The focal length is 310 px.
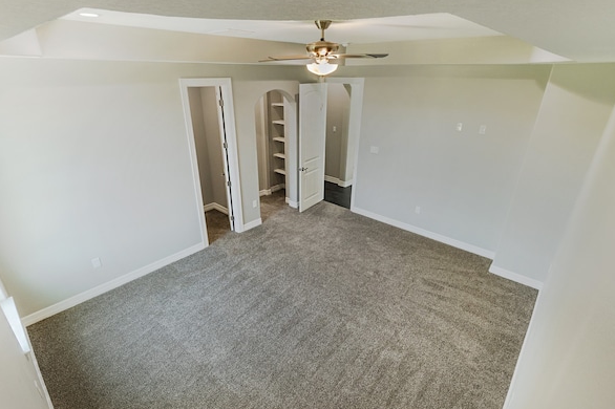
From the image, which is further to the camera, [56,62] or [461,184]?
[461,184]

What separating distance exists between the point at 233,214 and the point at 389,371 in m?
3.25

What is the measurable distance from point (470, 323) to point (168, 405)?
9.76ft

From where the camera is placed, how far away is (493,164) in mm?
4038

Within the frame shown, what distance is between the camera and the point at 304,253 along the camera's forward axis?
4.47 meters

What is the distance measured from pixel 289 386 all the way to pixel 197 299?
1549 millimetres

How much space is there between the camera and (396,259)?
4.34 metres

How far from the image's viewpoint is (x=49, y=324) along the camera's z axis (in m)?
3.10

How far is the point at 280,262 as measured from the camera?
4222 millimetres

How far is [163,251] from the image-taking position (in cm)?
408

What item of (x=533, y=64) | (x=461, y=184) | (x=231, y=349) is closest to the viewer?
(x=231, y=349)

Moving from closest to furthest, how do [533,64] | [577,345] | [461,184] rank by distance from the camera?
[577,345] < [533,64] < [461,184]

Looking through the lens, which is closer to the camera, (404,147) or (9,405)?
(9,405)

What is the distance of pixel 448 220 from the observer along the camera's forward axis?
15.2 ft

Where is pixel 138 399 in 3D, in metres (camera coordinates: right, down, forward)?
(-1.37, 1.58, 2.41)

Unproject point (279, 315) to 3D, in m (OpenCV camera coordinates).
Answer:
(-0.30, 1.21, 3.30)

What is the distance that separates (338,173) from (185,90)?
4080 millimetres

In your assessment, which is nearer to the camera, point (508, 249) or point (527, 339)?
point (527, 339)

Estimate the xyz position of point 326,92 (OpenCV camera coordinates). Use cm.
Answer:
(37, -219, 606)

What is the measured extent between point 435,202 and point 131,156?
4163mm

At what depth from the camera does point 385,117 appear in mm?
4831

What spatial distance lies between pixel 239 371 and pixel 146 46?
3.12 m

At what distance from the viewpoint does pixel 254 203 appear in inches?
200
